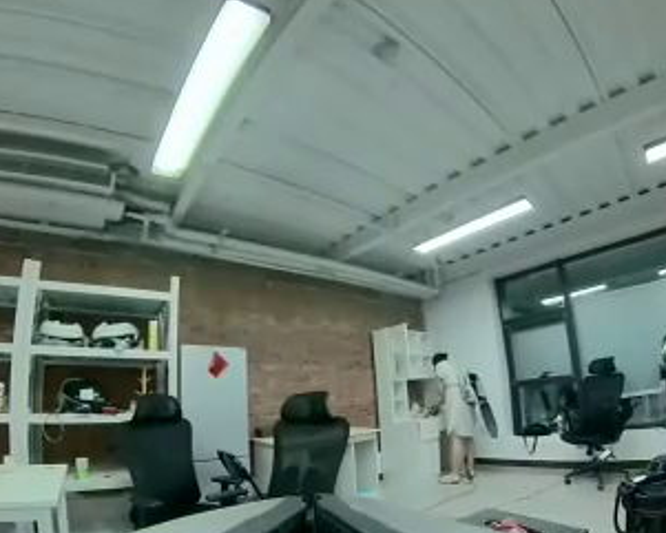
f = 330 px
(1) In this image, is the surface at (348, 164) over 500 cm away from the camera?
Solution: no
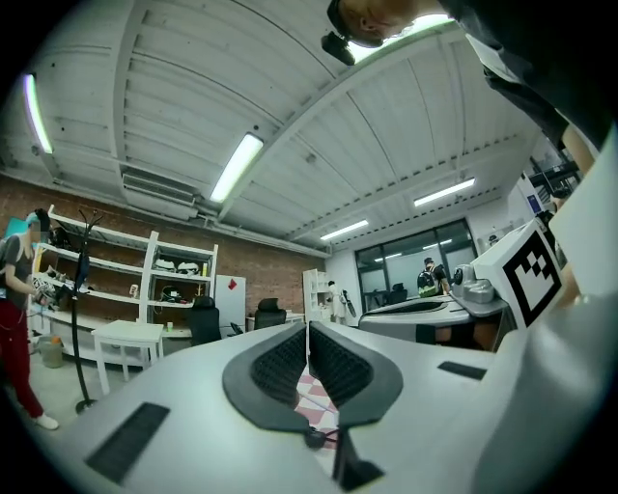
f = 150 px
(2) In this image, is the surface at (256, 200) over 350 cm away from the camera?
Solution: no
